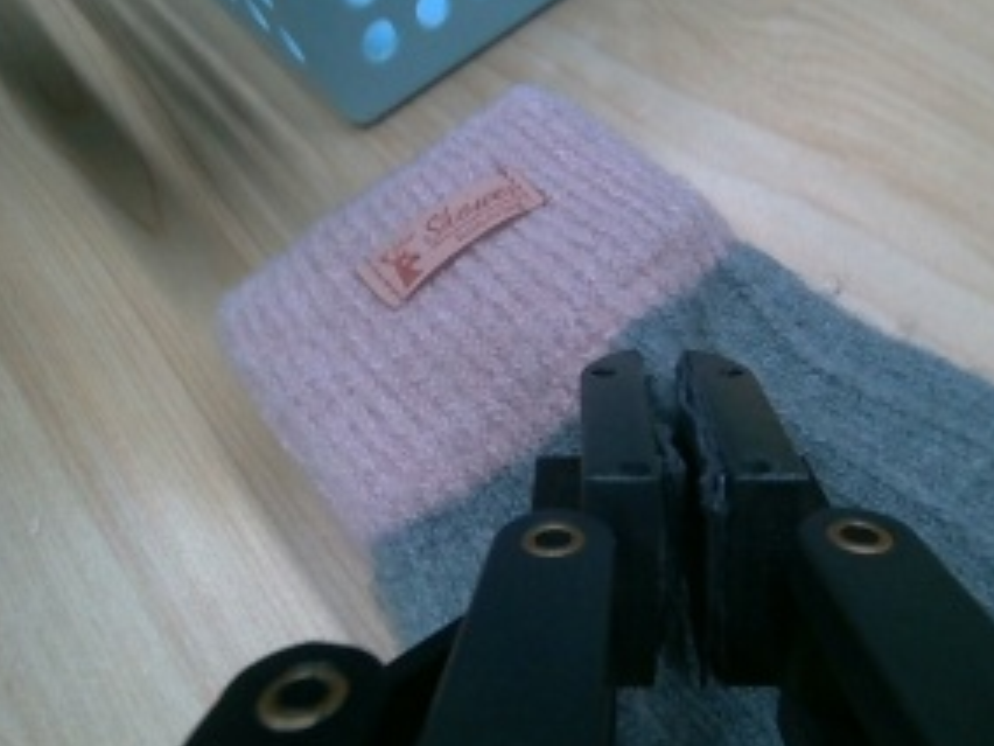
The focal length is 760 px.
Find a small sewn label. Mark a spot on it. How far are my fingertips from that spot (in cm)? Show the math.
Where the fingertips would meet: at (657, 404), depth ≈ 11.2 cm
Small sewn label: at (442, 232), depth ≈ 14.0 cm
Ahead = object depth - fingertip depth = 14.0 - 11.2 = 2.8 cm
Right of the fingertips ≈ -3.7 cm
Down from the fingertips ≈ -3.0 cm
Total distance = sqrt(ahead^2 + right^2 + down^2) = sqrt(2.8^2 + (-3.7)^2 + (-3.0)^2) = 5.5 cm
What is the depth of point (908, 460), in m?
0.13
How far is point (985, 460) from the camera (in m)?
0.13
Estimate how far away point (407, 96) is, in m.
0.19
